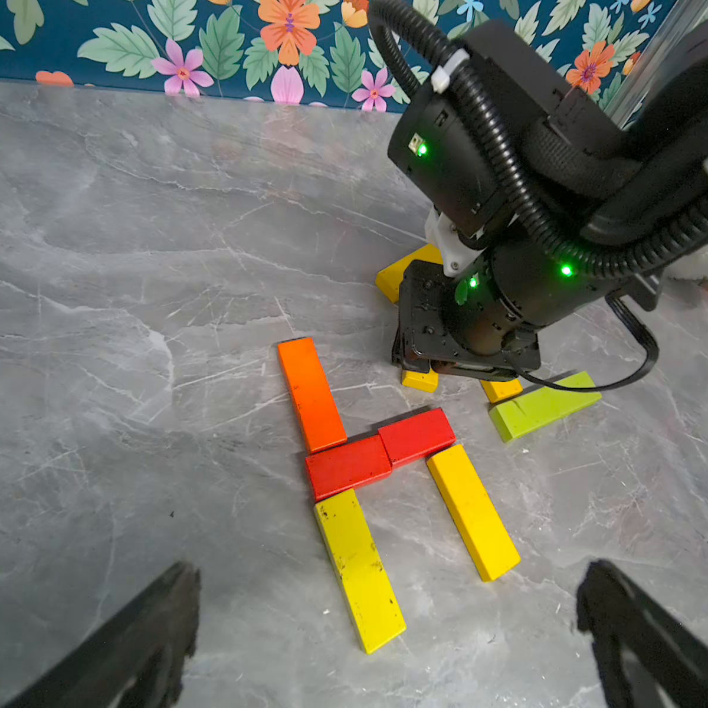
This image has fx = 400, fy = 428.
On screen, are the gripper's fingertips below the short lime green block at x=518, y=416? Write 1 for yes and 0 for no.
1.
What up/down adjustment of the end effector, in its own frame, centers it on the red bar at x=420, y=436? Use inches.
In the gripper's frame, the vertical correction needed to align with the red bar at x=420, y=436 is 4.3 inches down.
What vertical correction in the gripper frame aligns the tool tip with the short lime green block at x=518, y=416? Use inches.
For the arm to point straight at the short lime green block at x=518, y=416, its up/down shift in gripper coordinates is 4.6 inches down.
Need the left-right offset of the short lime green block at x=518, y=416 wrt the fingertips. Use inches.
4.2 inches right to line up with the short lime green block at x=518, y=416.
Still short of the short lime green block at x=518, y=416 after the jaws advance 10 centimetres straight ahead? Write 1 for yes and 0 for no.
1
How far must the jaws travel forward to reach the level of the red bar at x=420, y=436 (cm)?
Approx. 19.3 centimetres.
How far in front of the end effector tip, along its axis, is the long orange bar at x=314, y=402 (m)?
That'd be 0.195 metres.
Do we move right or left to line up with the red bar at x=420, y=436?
Right, as far as I can tell.
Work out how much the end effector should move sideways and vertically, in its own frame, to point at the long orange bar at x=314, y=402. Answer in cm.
Aligning the claw with the long orange bar at x=314, y=402 in gripper coordinates takes 6.6 centimetres left and 7.9 centimetres down.
